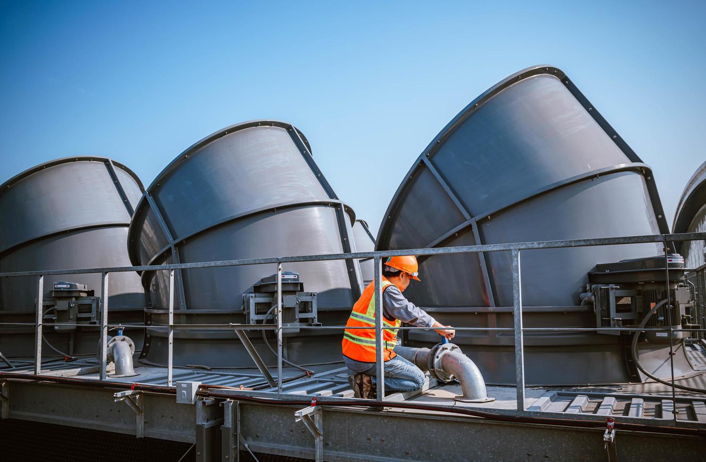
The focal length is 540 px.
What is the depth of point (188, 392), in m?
4.953
